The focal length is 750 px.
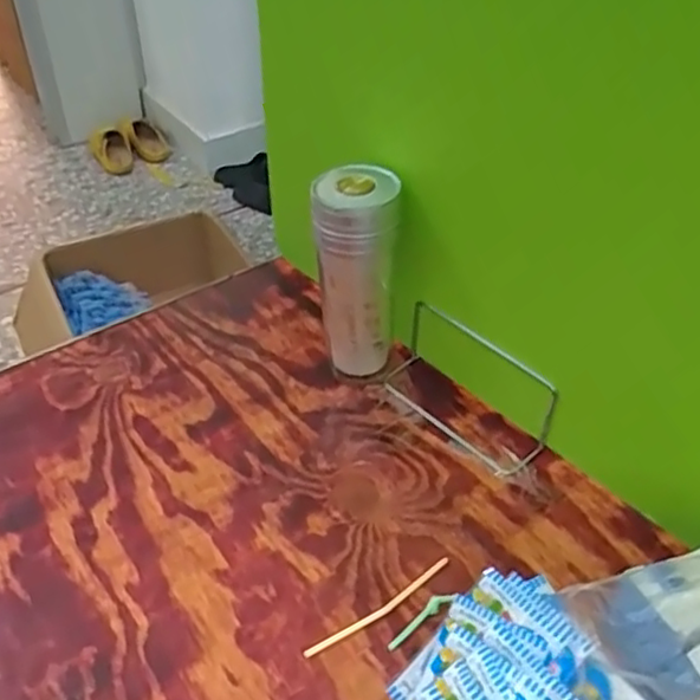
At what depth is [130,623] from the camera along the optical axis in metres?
0.510

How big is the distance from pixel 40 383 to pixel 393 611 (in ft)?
1.227

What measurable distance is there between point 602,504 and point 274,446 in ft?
0.878

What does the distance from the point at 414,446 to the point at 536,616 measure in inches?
7.60

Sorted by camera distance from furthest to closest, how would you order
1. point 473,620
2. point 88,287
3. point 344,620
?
point 88,287, point 344,620, point 473,620

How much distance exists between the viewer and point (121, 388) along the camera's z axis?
66.9 cm

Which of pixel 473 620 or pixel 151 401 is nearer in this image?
pixel 473 620

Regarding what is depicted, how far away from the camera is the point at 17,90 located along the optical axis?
7.423 feet

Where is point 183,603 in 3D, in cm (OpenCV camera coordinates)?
(-11.6, 17.7, 52.0)

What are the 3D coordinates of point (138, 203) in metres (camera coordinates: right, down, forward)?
(-0.554, -0.383, 1.954)

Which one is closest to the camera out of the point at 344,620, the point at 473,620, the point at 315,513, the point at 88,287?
the point at 473,620

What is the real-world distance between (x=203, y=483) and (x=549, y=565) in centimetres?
27.4

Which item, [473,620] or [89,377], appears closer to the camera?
[473,620]

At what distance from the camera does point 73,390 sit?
2.173 ft

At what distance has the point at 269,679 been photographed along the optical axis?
482 mm

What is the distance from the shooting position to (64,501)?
582mm

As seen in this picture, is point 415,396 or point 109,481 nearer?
point 109,481

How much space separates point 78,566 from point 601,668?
0.361 meters

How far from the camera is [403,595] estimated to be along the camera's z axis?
0.526 metres

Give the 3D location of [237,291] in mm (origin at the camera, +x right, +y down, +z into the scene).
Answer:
(-117, -61, 775)

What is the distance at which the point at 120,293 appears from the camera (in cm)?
117.7

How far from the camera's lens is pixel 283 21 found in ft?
1.943

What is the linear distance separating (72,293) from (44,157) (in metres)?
1.080
